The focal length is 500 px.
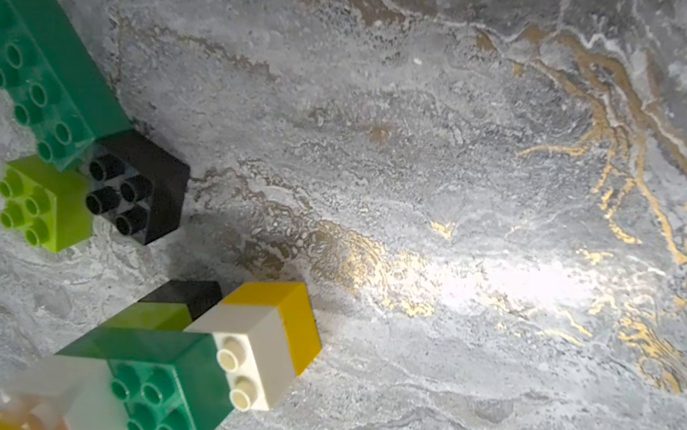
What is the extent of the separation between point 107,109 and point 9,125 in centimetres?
7.8

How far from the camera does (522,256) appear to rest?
167mm

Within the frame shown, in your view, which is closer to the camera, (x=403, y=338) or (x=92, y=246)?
(x=403, y=338)

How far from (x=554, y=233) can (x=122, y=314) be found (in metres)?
0.178

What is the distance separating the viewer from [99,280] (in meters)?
0.288

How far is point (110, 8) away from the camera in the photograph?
22.1 centimetres

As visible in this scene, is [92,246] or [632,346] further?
[92,246]

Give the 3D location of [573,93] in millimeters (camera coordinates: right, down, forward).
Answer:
(70, -34, 142)

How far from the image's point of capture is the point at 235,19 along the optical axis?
0.193 meters

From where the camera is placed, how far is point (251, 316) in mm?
199

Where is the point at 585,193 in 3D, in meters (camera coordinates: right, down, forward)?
(0.078, -0.007, 0.150)

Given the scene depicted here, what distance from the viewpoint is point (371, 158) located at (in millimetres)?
184

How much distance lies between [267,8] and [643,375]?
178mm

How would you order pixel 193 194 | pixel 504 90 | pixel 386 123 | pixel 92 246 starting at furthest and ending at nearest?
1. pixel 92 246
2. pixel 193 194
3. pixel 386 123
4. pixel 504 90

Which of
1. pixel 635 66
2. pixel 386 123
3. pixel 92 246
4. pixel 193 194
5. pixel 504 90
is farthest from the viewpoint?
pixel 92 246

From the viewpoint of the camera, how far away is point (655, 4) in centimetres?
12.4

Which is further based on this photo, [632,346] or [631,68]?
[632,346]

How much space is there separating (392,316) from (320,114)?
3.12 inches

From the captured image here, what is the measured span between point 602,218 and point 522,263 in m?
0.031

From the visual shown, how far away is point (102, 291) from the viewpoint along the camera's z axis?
0.947 ft

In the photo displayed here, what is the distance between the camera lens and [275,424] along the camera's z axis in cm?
26.0

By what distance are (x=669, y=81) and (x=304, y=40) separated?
119 millimetres

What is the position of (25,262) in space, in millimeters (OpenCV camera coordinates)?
(-172, 25, 313)
